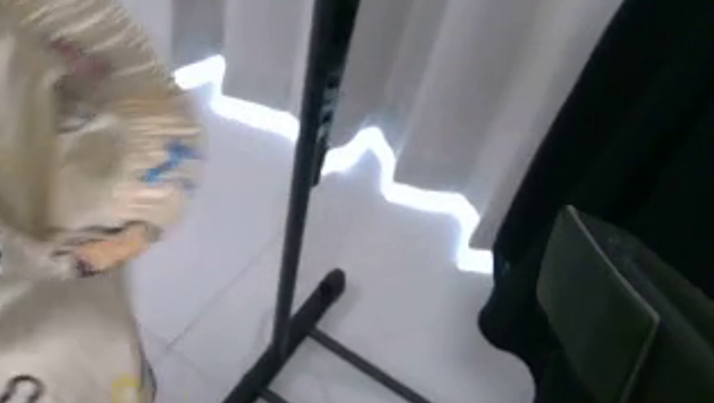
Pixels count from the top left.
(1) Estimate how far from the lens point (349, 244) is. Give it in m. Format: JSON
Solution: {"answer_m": 1.40}
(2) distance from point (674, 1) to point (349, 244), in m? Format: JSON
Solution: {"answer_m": 0.86}
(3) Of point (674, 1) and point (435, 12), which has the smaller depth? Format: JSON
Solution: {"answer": "point (674, 1)"}
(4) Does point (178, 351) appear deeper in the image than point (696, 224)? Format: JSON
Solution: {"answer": true}
